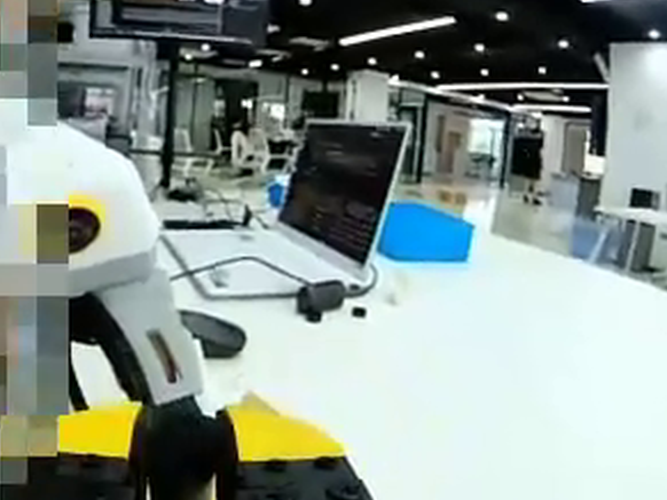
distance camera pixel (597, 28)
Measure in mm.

Estimated at 4564 millimetres.

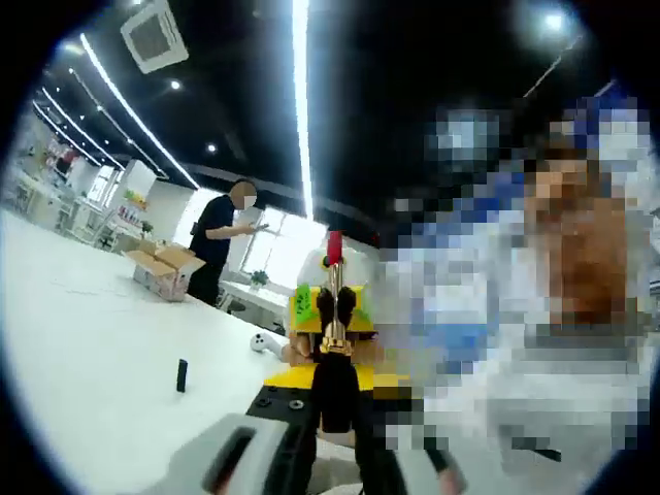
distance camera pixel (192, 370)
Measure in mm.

Estimated at 300 millimetres.

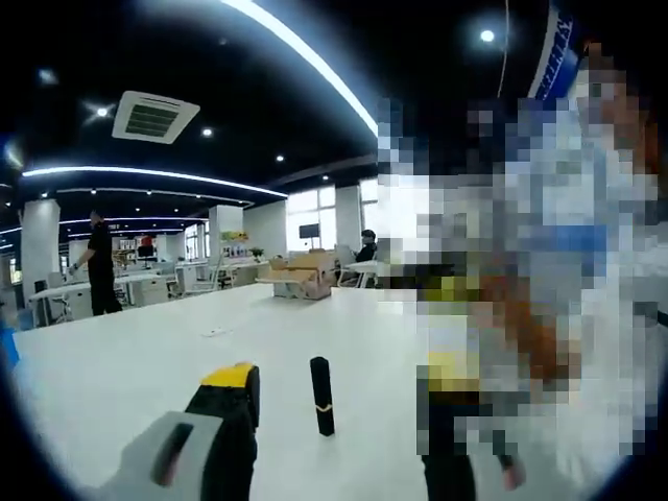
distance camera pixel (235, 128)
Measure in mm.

Estimated at 2612 millimetres.

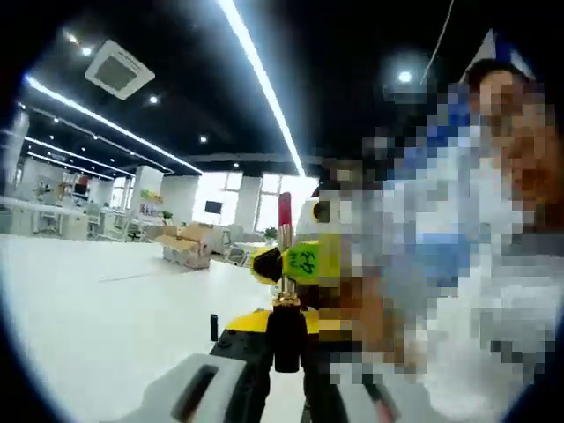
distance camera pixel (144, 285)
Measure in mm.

Estimated at 408 millimetres.

